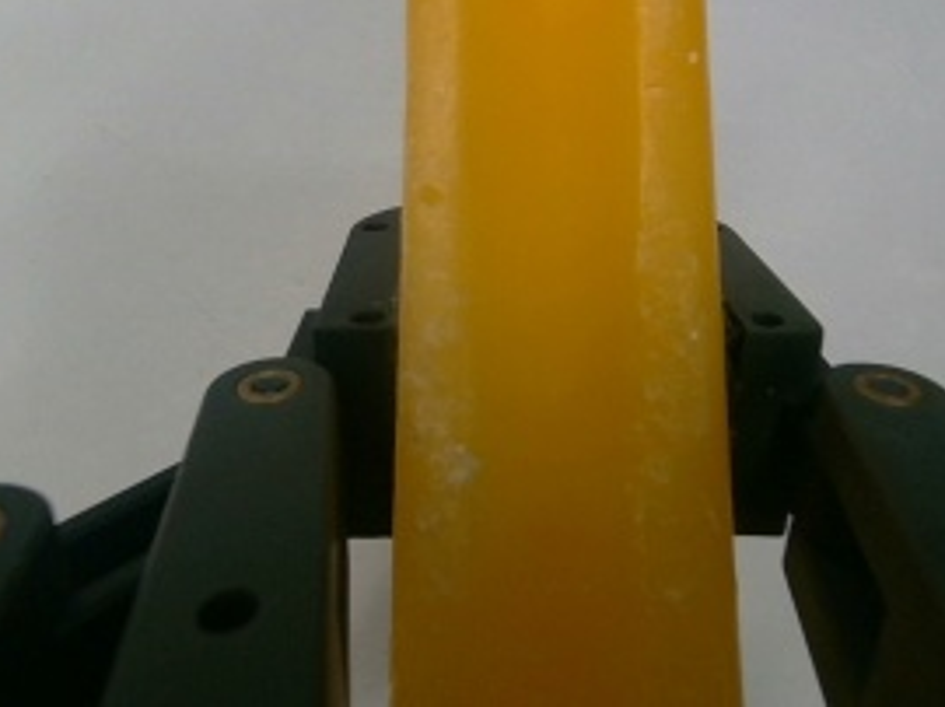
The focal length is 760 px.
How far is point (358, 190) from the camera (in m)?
0.171
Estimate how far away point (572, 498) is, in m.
0.070
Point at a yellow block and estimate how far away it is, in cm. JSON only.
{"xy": [561, 512], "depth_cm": 7.0}
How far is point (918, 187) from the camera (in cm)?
18.2
